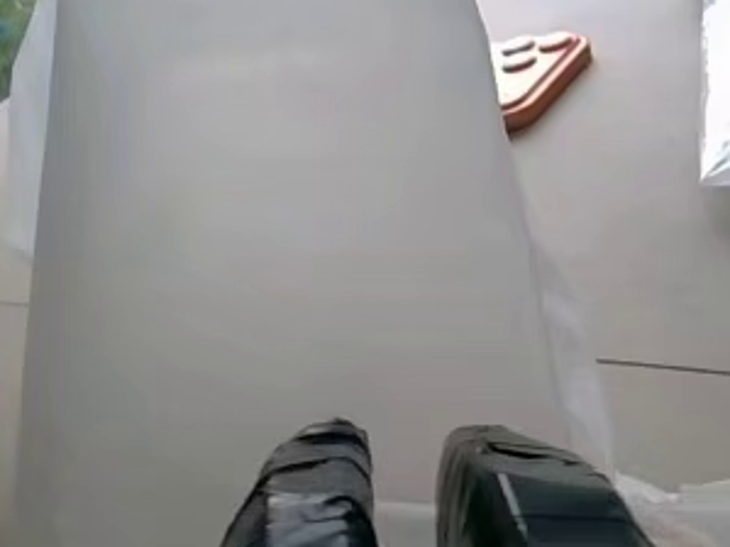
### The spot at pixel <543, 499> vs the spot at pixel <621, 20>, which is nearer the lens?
the spot at pixel <543, 499>

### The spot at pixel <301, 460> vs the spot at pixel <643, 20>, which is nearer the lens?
the spot at pixel <301, 460>

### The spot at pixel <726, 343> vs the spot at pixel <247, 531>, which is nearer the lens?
the spot at pixel <247, 531>

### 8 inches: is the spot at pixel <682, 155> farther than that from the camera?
yes

